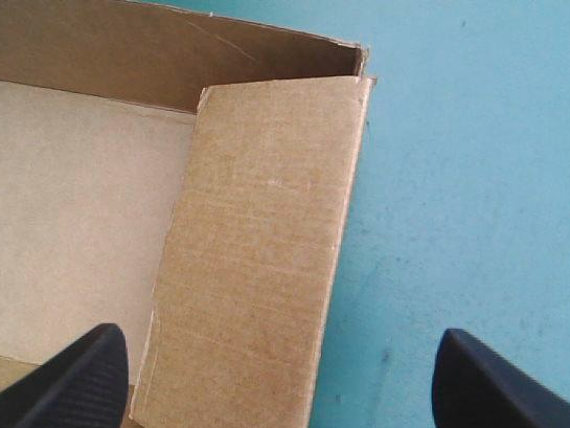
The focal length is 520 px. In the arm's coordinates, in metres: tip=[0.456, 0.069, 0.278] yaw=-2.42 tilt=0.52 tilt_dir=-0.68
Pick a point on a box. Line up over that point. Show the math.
Box: pixel (149, 161)
Going straight down, the gripper lands at: (295, 343)
Offset right in the image ≈ -0.104 m
Offset up in the image ≈ 0.106 m
Image right, in the arm's axes = (cos(yaw), sin(yaw)) = (cos(-2.42), sin(-2.42)) = (-0.751, -0.661)
Image up, in the arm's axes = (-sin(yaw), cos(yaw)) = (0.661, -0.751)
Move = offset right × image right + offset up × image up = -0.104 × (-0.751, -0.661) + 0.106 × (0.661, -0.751) = (0.148, -0.011) m
Goal = tip + move = (0.456, 0.069) + (0.148, -0.011) = (0.604, 0.058) m
Distance to move = √(0.148² + (-0.011)²) = 0.148 m
Already lined up (within 0.02 m)? 0.148 ≥ 0.02, so no
